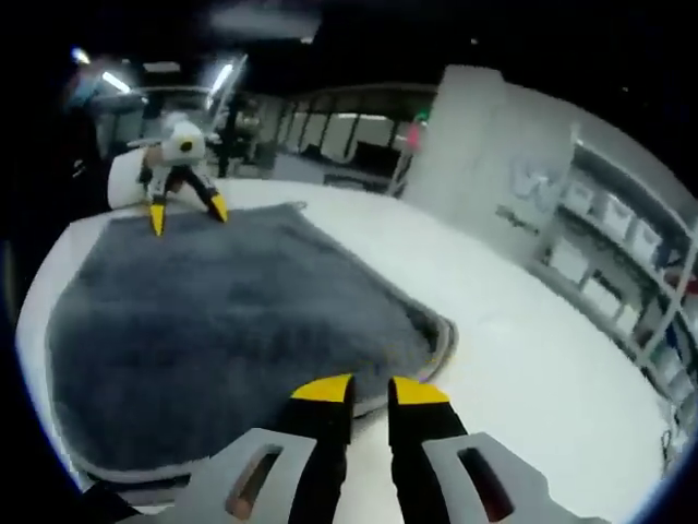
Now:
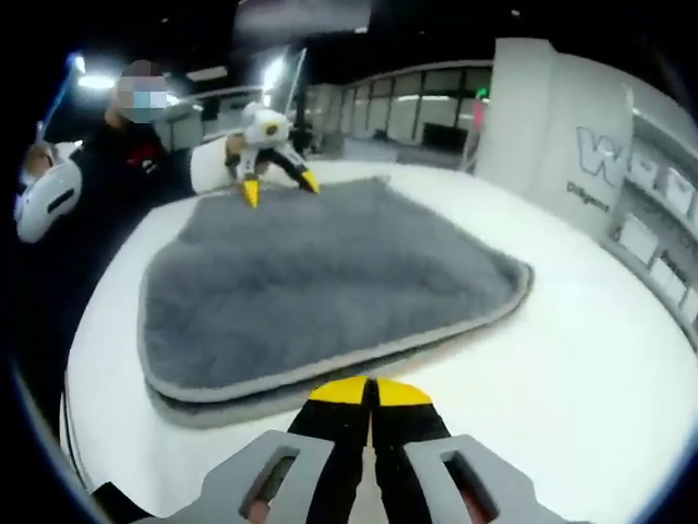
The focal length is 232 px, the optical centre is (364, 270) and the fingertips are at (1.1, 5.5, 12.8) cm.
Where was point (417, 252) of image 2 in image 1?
[316, 308]
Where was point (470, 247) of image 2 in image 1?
[384, 296]
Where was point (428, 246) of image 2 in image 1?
[334, 297]
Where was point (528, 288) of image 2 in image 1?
[450, 348]
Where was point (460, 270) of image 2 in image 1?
[370, 329]
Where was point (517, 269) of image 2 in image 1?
[437, 325]
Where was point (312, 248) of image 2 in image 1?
[203, 297]
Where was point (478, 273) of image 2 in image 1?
[391, 332]
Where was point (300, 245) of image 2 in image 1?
[192, 292]
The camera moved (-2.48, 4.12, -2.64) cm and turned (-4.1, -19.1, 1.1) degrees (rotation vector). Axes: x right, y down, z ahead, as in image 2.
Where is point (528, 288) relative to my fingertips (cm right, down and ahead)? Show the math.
In image 1: (450, 348)
Lens distortion: too large to triangulate
Depth ≈ 19.6 cm
Right of the camera ≈ 17.0 cm
Down from the camera ≈ 1.8 cm
From the fingertips = (right, down, depth) − fingertips = (17.0, 1.8, 19.6) − (1.1, 5.5, 12.8) = (15.9, -3.7, 6.8) cm
If I closed now, would that point be between the fingertips? no
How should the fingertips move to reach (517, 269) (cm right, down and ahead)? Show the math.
In image 1: (437, 325)
Lens distortion: too large to triangulate
Depth ≈ 20.1 cm
Right of the camera ≈ 15.8 cm
Down from the camera ≈ -0.2 cm
From the fingertips = (right, down, depth) − fingertips = (15.8, -0.2, 20.1) − (1.1, 5.5, 12.8) = (14.7, -5.7, 7.3) cm
If I closed now, would that point be between the fingertips? no
